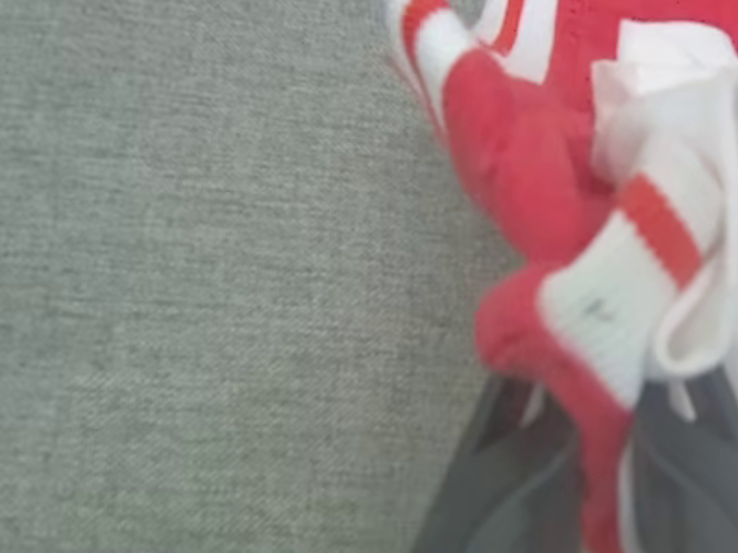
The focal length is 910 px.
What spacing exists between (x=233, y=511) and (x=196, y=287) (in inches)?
1.54

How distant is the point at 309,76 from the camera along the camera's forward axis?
7.50 inches

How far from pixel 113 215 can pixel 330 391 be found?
0.049 meters

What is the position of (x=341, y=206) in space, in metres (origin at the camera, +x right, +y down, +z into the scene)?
(-0.005, -0.014, 0.181)

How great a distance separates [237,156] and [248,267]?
0.073 ft

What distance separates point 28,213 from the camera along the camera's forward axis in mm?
179

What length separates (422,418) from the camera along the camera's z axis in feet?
0.552

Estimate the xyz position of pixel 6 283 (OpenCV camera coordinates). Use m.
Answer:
(-0.058, 0.001, 0.175)

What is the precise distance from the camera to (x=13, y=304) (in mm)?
174

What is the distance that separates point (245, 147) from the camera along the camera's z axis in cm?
18.4

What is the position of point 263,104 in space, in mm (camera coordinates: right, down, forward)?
(-19, -34, 188)

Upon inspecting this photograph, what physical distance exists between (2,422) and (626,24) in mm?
130

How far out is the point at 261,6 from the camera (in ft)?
0.642

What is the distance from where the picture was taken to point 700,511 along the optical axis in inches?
2.69

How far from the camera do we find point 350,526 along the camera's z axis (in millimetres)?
163

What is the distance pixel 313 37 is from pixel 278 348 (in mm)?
65

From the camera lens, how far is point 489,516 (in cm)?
7.2
